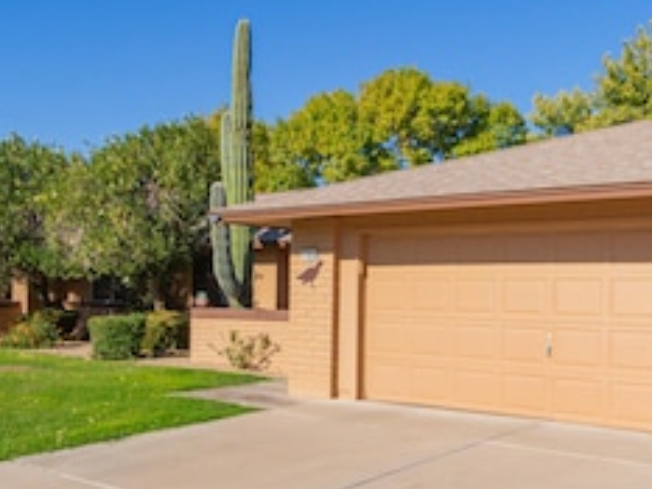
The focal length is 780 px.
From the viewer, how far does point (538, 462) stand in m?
7.50

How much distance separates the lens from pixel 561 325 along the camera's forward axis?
9711mm

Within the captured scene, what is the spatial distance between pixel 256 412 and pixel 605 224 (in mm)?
4837

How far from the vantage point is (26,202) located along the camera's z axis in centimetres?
2003

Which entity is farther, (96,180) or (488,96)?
(488,96)

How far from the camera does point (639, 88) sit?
1175 inches

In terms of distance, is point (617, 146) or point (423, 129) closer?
point (617, 146)

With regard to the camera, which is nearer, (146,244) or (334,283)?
(334,283)

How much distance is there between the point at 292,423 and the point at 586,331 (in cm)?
365

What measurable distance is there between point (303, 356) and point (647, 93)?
2264 cm

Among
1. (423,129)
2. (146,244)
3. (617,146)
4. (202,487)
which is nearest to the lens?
(202,487)

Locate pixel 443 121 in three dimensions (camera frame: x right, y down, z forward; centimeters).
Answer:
(487, -521, 3438)

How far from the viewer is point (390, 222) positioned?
11062 millimetres

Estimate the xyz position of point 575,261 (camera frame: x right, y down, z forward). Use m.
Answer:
(2.93, 0.23, 9.68)

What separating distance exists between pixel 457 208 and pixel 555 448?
3252mm

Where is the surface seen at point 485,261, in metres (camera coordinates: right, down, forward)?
(2.02, 0.24, 10.35)

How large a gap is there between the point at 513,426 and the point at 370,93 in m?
27.2

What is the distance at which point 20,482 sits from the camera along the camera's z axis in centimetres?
624

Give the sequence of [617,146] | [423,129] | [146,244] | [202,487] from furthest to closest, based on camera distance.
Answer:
[423,129] → [146,244] → [617,146] → [202,487]

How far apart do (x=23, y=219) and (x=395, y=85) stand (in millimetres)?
19235

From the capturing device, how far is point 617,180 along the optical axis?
28.7ft

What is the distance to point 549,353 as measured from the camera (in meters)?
9.77

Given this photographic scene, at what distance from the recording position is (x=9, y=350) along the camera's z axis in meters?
18.3
